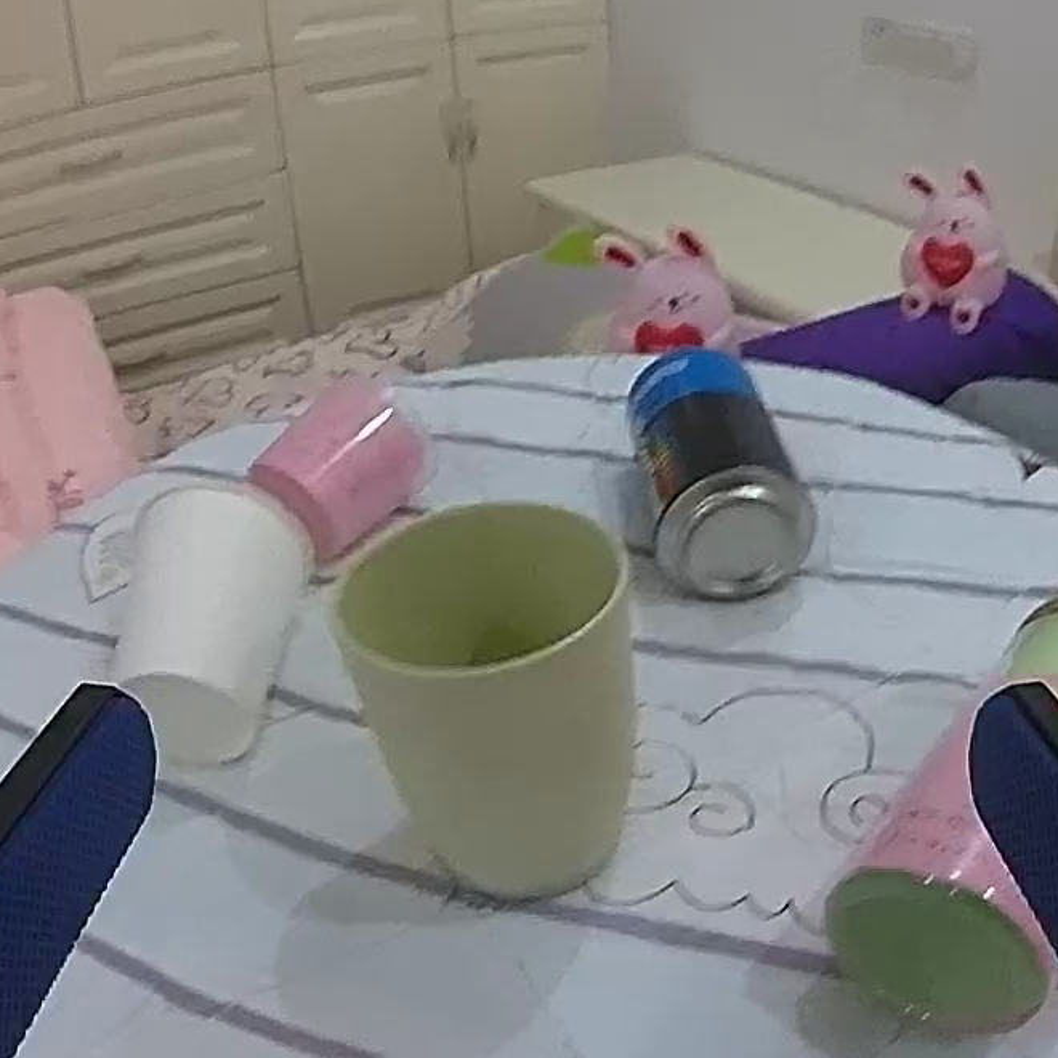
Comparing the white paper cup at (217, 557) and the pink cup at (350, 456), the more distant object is the pink cup.
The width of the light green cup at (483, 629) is 7 centimetres.
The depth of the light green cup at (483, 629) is 30 centimetres.
